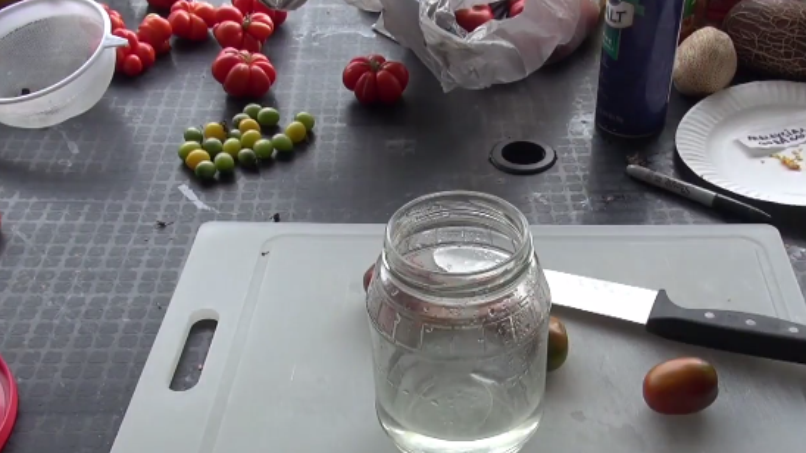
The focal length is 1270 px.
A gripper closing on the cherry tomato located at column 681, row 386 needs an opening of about 2.7 cm.
